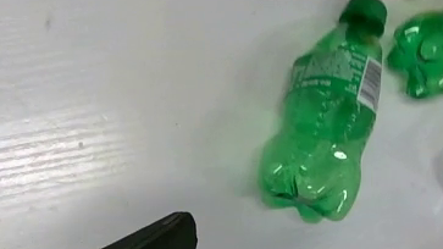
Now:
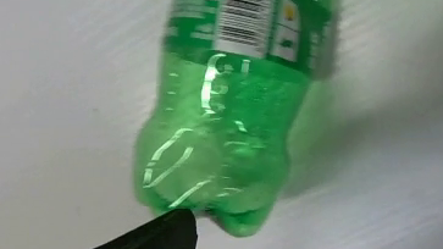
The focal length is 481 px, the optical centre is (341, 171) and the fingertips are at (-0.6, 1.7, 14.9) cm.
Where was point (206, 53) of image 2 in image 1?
[352, 100]
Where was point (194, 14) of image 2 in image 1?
[346, 77]
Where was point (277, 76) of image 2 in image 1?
[371, 125]
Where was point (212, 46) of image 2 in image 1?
[356, 98]
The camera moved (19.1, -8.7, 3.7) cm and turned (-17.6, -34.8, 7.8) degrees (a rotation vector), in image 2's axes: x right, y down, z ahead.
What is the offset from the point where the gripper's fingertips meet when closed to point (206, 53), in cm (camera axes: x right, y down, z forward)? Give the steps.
In image 1: (352, 100)
Lens distortion: small
Corrected for the turn = (352, 100) rotated by (17.6, 34.8, -7.8) degrees = (689, -135)
Shift in x = 689 - 206 = 483 px
Pixels from centre = 689 - 341 = 348 px
Depth = (focal length * move right - pixels from centre * move ahead) / shift = (481 * 19.1 - 348 * 3.7) / 483 = (9187.1 - 1287.6) / 483 = 7899.5 / 483 = 16.4 cm
Right of the camera = (x - centre x) * depth / focal length = (206 - 341) * 16.4 / 481 = -4.6 cm
Down from the camera = (y - centre y) * depth / focal length = (53 - 171) * 16.4 / 481 = -4.0 cm
From the fingertips = (right, down, depth) - fingertips = (-4.6, -4.0, 16.4) - (-0.6, 1.7, 14.9) = (-4.0, -5.7, 1.5) cm
Between the fingers? no
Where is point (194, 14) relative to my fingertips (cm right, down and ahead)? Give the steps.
In image 1: (346, 77)
Lens distortion: small
Corrected for the turn = (346, 77) rotated by (17.6, 34.8, -7.8) degrees = (677, -167)
Shift in x = 677 - 194 = 483 px
Pixels from centre = 677 - 341 = 336 px
Depth = (focal length * move right - pixels from centre * move ahead) / shift = (481 * 19.1 - 336 * 3.7) / 483 = (9187.1 - 1243.2) / 483 = 7943.9 / 483 = 16.4 cm
Right of the camera = (x - centre x) * depth / focal length = (194 - 341) * 16.4 / 481 = -5.0 cm
Down from the camera = (y - centre y) * depth / focal length = (14 - 171) * 16.4 / 481 = -5.4 cm
From the fingertips = (right, down, depth) - fingertips = (-5.0, -5.4, 16.4) - (-0.6, 1.7, 14.9) = (-4.4, -7.1, 1.5) cm
Between the fingers? no
